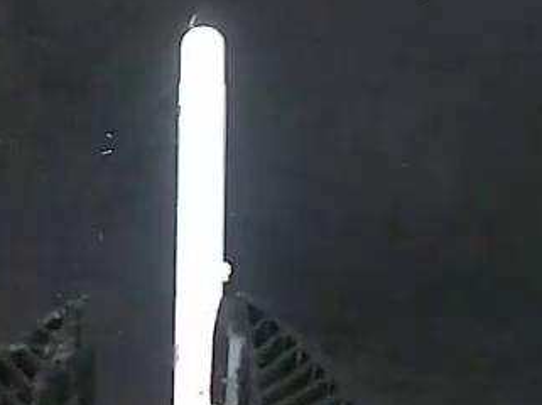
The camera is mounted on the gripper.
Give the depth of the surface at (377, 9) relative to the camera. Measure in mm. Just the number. 226
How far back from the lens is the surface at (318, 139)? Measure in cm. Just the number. 22
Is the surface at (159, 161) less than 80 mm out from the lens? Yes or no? No.
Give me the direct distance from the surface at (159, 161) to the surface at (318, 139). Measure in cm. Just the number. 5
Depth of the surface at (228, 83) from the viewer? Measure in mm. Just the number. 213
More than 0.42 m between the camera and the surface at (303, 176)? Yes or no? No.
